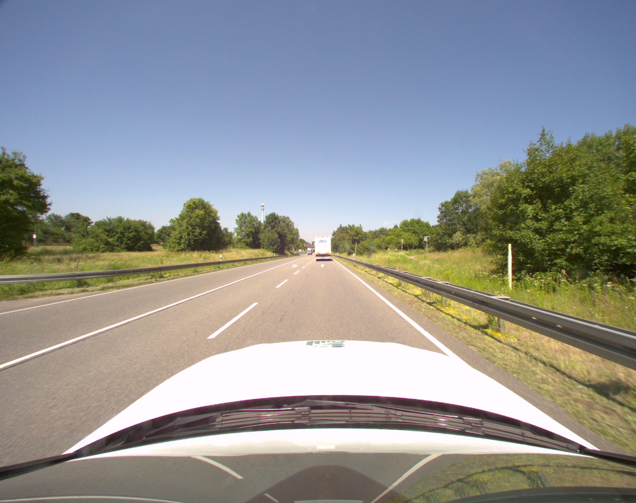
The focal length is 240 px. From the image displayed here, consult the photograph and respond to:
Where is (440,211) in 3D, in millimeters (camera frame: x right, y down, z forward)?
(22619, -7418, 45803)

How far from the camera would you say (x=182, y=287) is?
10.1 meters

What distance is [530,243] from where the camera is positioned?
8551mm

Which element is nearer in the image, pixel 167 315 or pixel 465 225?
pixel 167 315

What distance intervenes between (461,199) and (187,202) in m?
48.7

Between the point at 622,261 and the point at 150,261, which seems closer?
the point at 622,261

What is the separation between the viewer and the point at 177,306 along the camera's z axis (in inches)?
269

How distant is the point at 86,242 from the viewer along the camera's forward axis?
52.2m

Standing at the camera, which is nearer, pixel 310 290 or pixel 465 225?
pixel 310 290

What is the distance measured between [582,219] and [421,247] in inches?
2261

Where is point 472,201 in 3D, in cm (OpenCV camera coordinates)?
(2237, -715, 3547)

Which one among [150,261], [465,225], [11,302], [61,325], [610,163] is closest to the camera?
[61,325]

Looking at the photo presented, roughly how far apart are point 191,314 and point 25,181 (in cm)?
2501

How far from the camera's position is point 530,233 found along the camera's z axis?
335 inches

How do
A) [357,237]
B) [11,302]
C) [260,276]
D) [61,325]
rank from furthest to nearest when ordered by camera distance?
[357,237]
[260,276]
[11,302]
[61,325]

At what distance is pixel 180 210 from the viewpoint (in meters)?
45.7

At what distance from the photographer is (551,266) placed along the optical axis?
8.76 m

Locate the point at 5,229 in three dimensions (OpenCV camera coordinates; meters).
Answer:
(-24.67, -1.63, 18.53)

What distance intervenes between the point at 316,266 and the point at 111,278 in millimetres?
15542

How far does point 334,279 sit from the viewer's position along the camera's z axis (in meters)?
12.8

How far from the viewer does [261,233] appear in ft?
249

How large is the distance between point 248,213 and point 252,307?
77891mm

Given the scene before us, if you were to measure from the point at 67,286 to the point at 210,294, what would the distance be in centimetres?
633
